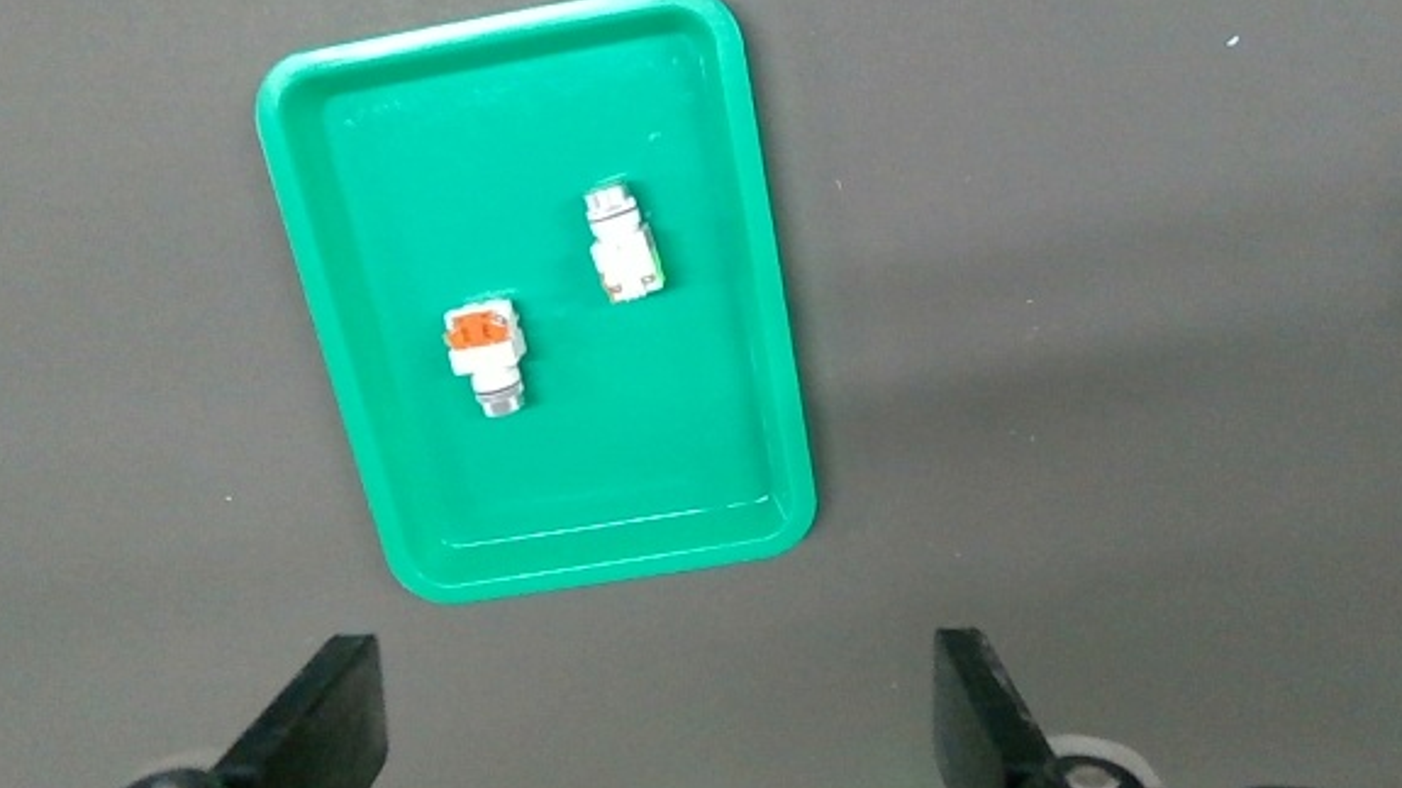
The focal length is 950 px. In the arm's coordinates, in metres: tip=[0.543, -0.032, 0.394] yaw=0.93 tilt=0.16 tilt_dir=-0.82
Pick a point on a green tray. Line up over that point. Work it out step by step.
Green tray: at (435, 157)
Going straight down, the gripper lands at: (723, 278)
Offset right in the image ~ -0.162 m
Offset up in the image ~ 0.073 m
Image right, in the arm's axes = (cos(yaw), sin(yaw)) = (cos(0.93), sin(0.93)) = (0.598, 0.802)
Image up, in the arm's axes = (-sin(yaw), cos(yaw)) = (-0.802, 0.598)
Move = offset right * image right + offset up * image up = -0.162 * (0.598, 0.802) + 0.073 * (-0.802, 0.598) = (-0.155, -0.086) m
Target = tip + move = (0.543, -0.032) + (-0.155, -0.086) = (0.388, -0.118) m
Distance to move = sqrt((-0.155)**2 + (-0.086)**2) = 0.177 m
Lined up before moving (within 0.02 m)? 0.177 >= 0.02, so no
